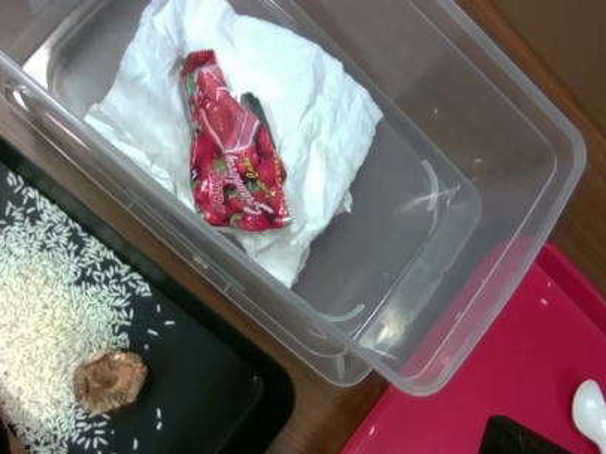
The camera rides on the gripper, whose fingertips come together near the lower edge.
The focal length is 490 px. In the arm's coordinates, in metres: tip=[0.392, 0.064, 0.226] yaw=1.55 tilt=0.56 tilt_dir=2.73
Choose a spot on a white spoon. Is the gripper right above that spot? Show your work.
White spoon: at (591, 412)
Going straight down, the gripper lands at: (165, 341)
Error right in the image ≈ 0.340 m
Error up in the image ≈ -0.061 m
Image right, in the arm's axes = (cos(yaw), sin(yaw)) = (cos(1.55), sin(1.55)) = (0.021, 1.000)
Image up, in the arm's axes = (-sin(yaw), cos(yaw)) = (-1.000, 0.021)
Move = error right · image right + error up · image up = 0.340 · (0.021, 1.000) + (-0.061) · (-1.000, 0.021) = (0.068, 0.339) m
Goal = tip + move = (0.392, 0.064) + (0.068, 0.339) = (0.460, 0.403) m
Length of the move = √(0.068² + 0.339²) = 0.346 m
Lined up (within 0.02 m)? 0.346 ≥ 0.02, so no
